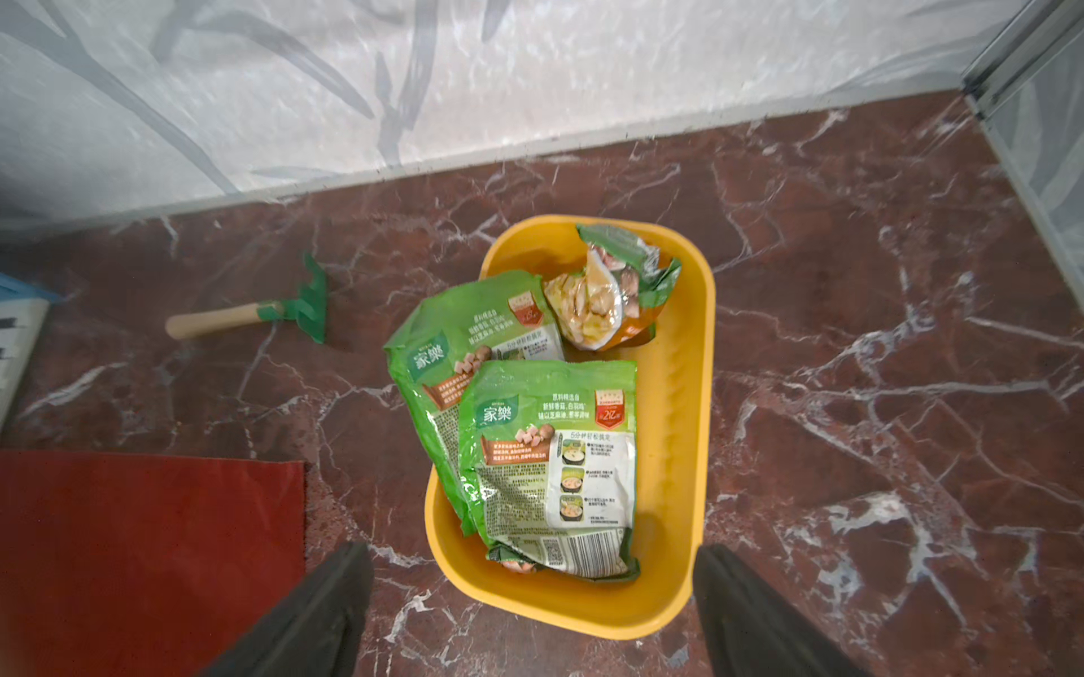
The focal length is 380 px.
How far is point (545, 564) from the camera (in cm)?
23.2
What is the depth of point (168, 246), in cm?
42.3
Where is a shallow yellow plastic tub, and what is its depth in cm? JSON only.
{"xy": [604, 610], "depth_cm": 22.2}
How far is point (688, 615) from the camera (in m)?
0.257
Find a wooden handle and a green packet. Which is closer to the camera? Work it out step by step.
Wooden handle: pixel (189, 325), depth ≈ 35.7 cm
Green packet: pixel (547, 417), depth ≈ 26.2 cm
Depths: 26.2 < 35.7
Closer: green packet
